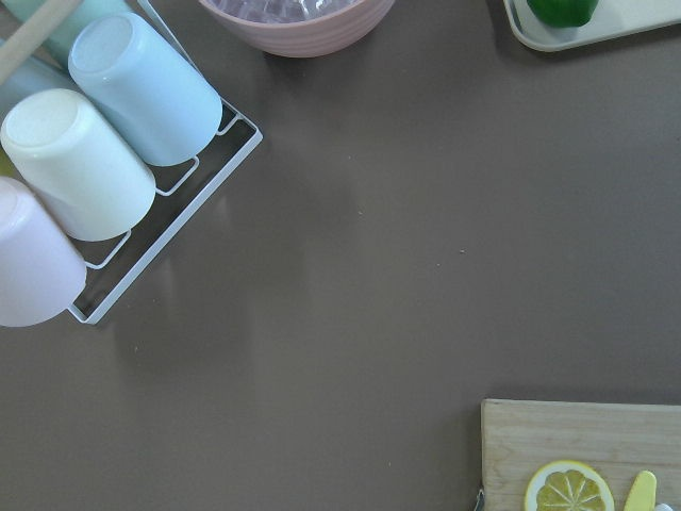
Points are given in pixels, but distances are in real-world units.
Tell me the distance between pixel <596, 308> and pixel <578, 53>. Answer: 22.1 centimeters.
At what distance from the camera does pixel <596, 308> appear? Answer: 38.1 centimeters.
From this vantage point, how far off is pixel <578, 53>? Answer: 42.8 centimeters.
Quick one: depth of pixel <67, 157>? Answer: 29.6 centimeters.
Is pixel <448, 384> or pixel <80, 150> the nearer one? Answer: Pixel <80, 150>.
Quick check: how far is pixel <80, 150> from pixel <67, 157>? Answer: 0.8 centimeters.
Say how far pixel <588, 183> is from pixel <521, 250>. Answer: 7.9 centimeters.
